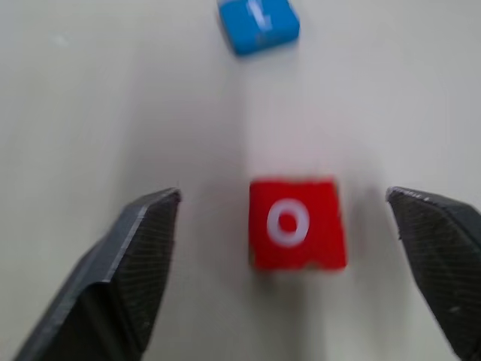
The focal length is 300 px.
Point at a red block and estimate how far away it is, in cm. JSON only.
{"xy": [296, 233], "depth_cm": 9.4}
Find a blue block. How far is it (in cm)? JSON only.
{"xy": [258, 25], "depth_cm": 13.6}
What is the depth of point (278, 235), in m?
0.095
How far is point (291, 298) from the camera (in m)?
0.099
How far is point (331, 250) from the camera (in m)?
0.093
